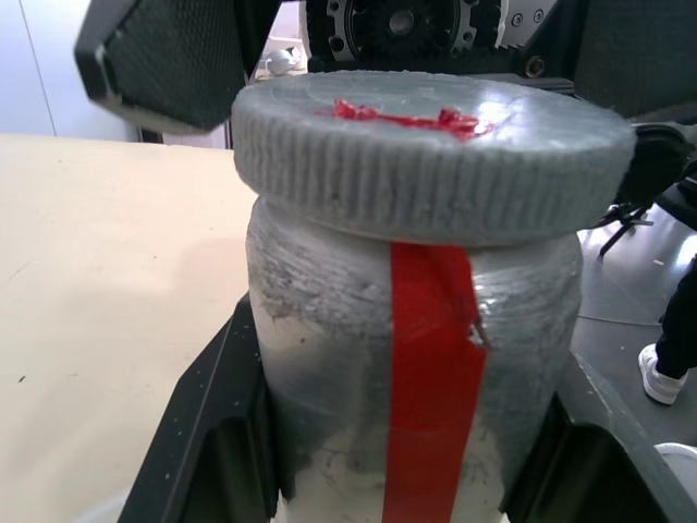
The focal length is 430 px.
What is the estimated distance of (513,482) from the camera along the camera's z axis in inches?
2.53

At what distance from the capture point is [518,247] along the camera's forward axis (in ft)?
0.183

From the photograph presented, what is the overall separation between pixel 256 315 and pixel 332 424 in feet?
0.060

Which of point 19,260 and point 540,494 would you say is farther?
point 19,260

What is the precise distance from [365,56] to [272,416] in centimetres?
9.5

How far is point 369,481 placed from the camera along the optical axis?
0.195 ft

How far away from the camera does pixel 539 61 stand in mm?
95

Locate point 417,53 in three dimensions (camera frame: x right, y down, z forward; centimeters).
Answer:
(1.8, -5.5, 11.2)

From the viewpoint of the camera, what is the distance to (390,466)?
2.28 inches

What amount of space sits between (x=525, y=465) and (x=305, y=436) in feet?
0.108

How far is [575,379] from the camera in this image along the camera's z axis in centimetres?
6.4

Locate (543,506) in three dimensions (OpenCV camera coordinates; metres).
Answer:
(0.029, 0.036, 0.063)

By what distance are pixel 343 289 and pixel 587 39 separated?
70mm

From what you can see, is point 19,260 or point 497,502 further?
point 19,260

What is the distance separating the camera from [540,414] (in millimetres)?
60

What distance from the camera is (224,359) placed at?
65 millimetres

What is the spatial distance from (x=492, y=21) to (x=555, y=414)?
0.102 metres

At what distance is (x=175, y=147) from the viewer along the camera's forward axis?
0.618 meters

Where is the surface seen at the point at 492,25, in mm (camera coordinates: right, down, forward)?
(39, -63, 114)

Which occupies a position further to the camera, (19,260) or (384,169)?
(19,260)
